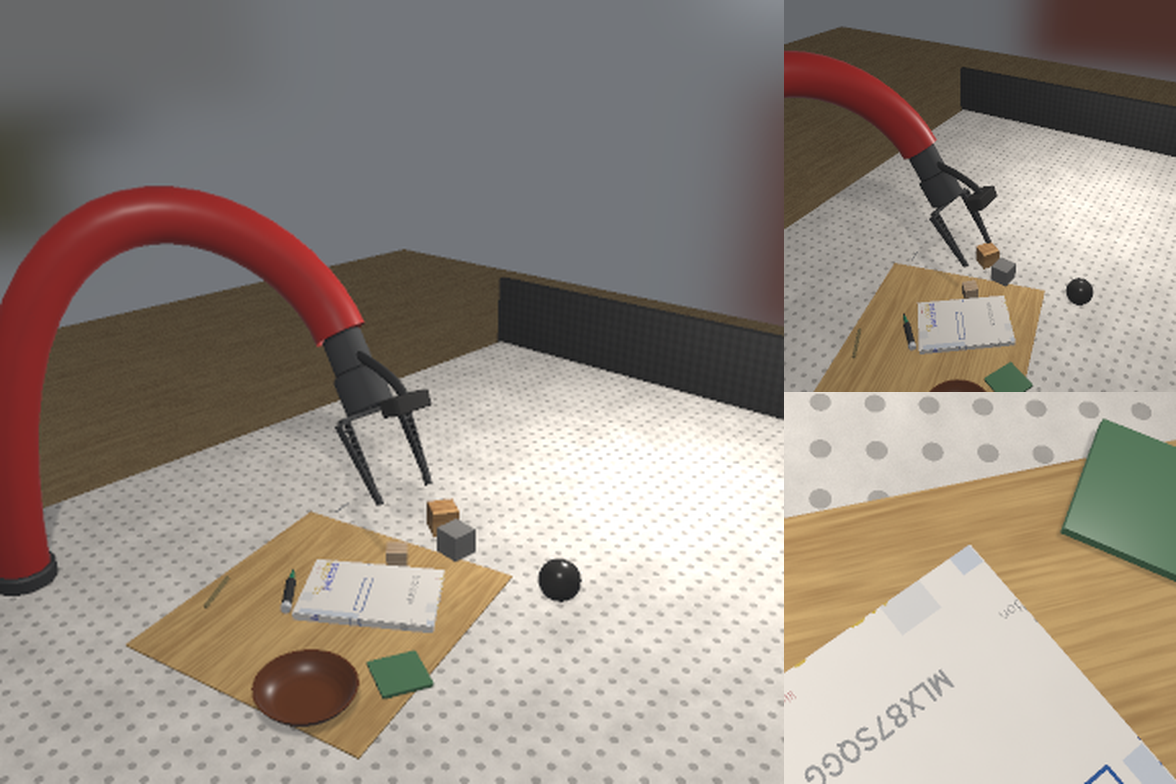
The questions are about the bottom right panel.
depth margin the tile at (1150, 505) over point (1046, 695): 5.1 cm
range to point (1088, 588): 28.8 cm
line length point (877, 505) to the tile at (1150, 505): 11.8 cm
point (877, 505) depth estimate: 27.6 cm
